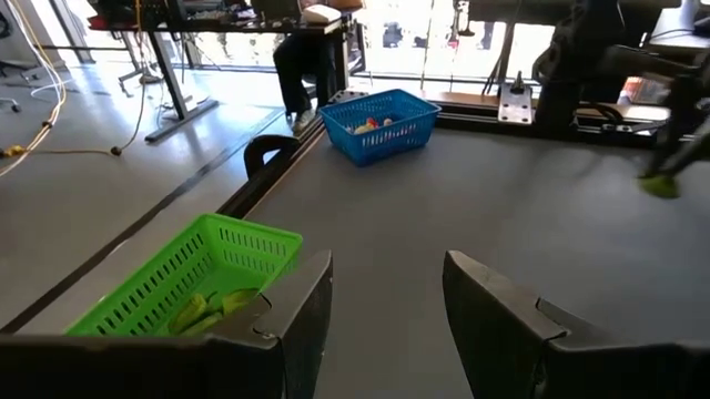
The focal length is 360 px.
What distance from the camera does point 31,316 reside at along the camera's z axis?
1421mm

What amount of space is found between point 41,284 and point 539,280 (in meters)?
2.00

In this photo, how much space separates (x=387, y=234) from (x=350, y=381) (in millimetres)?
167

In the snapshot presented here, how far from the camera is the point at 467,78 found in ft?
10.30

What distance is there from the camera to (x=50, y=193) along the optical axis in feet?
7.10

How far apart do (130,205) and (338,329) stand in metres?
2.13

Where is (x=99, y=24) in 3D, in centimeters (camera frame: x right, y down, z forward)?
(-152.0, -104.7, 208.5)

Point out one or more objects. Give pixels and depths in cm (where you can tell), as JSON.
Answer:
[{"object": "green basket", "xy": [188, 282], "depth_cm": 33.3}, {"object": "blue basket", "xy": [381, 125]}]

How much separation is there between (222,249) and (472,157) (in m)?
0.36

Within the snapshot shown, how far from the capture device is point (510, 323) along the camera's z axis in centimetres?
6.8

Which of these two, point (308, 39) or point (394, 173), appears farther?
point (308, 39)

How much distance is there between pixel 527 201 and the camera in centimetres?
42.9

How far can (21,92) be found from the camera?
3.73m

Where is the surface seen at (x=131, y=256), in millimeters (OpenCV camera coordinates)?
(-1062, 250, 1669)

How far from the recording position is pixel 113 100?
339.0 centimetres

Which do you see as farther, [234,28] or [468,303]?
[234,28]

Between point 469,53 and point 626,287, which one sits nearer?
point 626,287

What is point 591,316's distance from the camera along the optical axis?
0.30 metres
